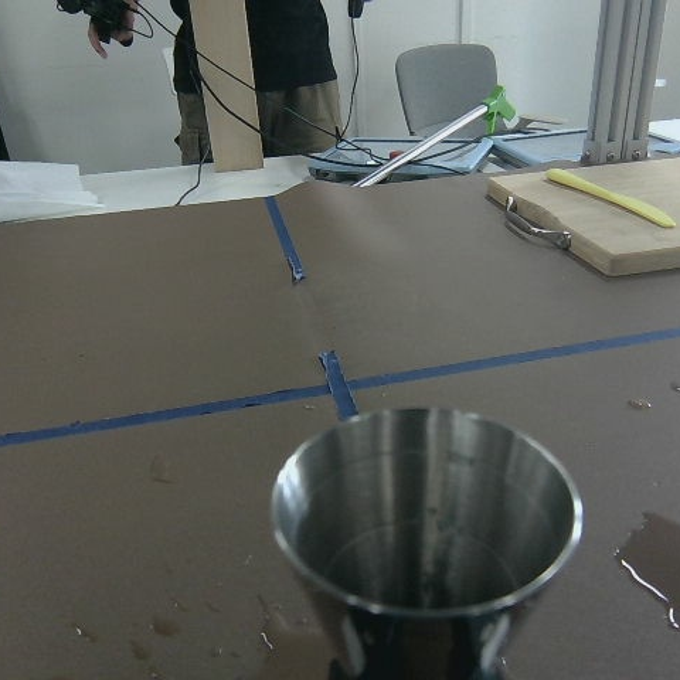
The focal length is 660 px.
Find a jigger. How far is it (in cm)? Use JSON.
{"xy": [424, 520], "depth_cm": 19.1}
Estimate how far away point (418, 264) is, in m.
0.51
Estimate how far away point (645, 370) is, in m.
0.36
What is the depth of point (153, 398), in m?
0.36
